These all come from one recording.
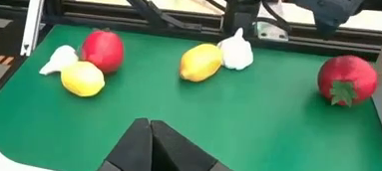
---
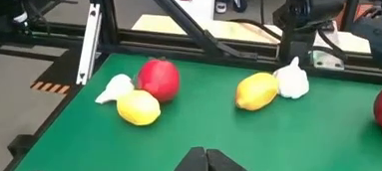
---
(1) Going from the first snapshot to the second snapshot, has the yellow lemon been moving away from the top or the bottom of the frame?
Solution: The top.
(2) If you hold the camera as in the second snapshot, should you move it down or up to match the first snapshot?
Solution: Down.
